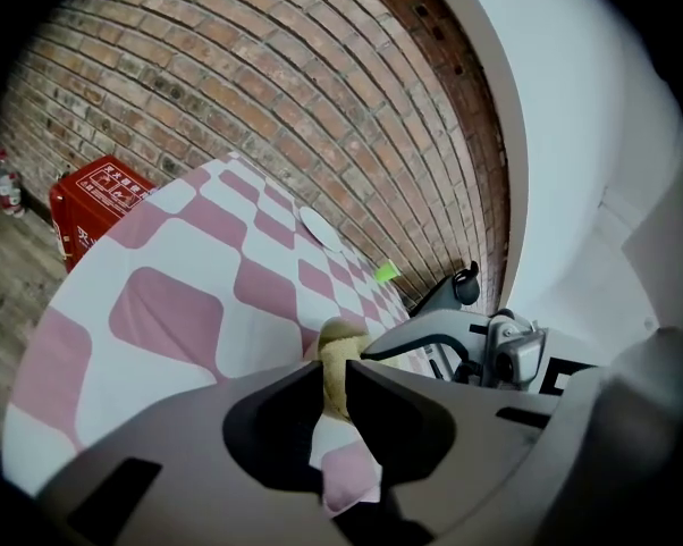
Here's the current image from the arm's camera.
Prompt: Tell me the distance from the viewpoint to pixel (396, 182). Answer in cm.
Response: 52.0

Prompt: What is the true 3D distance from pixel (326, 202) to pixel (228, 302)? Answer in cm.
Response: 45.7

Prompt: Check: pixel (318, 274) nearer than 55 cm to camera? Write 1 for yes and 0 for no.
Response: 1

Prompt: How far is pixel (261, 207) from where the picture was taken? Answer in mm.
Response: 309

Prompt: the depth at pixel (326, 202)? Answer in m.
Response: 0.528

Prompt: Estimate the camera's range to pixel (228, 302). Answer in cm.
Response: 15.4

